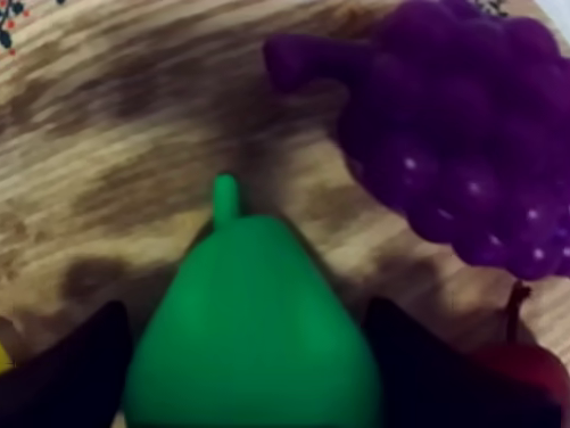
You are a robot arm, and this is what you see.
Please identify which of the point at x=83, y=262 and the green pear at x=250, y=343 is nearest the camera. green pear at x=250, y=343
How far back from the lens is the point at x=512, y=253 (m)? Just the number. 0.102
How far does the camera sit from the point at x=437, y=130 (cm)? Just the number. 9.5
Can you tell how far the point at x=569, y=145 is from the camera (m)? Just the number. 0.090
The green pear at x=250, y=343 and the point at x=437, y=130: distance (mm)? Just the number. 62
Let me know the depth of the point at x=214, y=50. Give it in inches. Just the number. 5.1
